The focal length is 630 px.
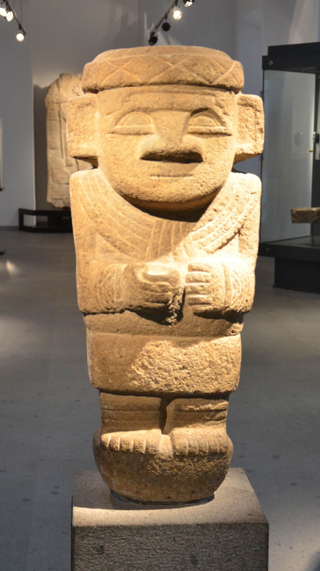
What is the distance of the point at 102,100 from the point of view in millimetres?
2109

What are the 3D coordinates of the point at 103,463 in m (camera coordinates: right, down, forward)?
(-0.20, 0.64, 2.28)

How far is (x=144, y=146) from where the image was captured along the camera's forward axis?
2029 mm

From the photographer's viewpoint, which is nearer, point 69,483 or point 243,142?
point 243,142

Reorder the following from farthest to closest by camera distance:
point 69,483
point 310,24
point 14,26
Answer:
point 14,26
point 310,24
point 69,483

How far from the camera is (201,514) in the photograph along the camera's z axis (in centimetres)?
222

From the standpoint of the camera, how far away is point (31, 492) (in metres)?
2.90

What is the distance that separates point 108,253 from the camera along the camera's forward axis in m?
2.18

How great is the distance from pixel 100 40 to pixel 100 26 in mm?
225

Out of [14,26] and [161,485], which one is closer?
[161,485]

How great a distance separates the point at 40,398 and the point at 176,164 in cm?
232

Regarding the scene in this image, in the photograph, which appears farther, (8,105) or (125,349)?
(8,105)

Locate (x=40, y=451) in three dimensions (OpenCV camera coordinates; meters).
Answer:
(-0.62, 0.86, 3.28)

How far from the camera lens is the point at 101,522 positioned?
2152mm

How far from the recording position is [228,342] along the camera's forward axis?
2.24m

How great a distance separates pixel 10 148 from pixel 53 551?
10028 millimetres

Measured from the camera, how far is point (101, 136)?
2.13m

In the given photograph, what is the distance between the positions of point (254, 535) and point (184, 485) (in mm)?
289

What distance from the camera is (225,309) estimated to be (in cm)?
214

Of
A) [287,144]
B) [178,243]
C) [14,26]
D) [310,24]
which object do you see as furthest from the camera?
[14,26]

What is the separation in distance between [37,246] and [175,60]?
325 inches

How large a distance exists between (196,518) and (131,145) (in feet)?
4.22

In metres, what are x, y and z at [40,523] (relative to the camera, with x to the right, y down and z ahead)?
(-0.50, 1.00, 2.67)
